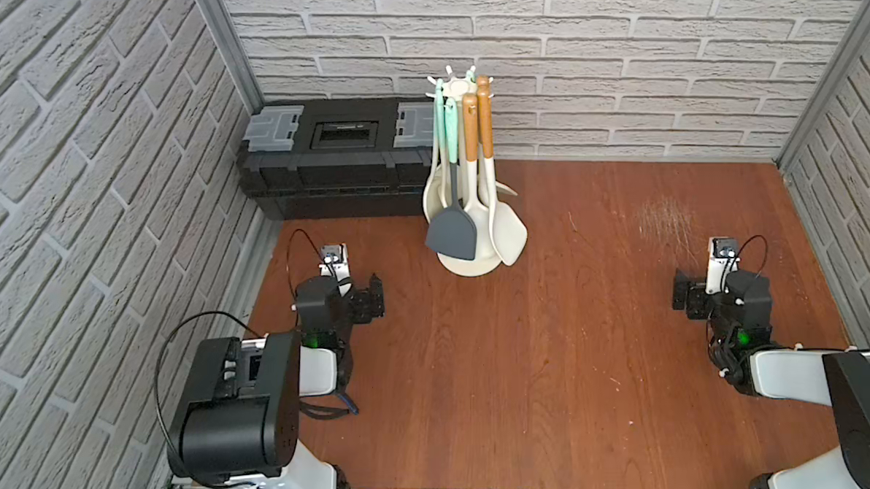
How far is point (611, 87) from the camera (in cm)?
112.9
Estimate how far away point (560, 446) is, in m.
0.83
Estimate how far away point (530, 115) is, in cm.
118.1
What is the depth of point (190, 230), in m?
0.92
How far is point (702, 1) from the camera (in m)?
0.97
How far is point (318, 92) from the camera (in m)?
1.13
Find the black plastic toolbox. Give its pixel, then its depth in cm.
(298, 159), 98.5 cm
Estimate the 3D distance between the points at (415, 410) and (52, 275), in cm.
52.5
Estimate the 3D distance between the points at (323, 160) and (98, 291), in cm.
40.1
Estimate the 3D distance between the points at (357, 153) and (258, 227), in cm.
33.9
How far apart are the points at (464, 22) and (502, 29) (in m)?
0.07
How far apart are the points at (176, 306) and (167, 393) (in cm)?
14.1
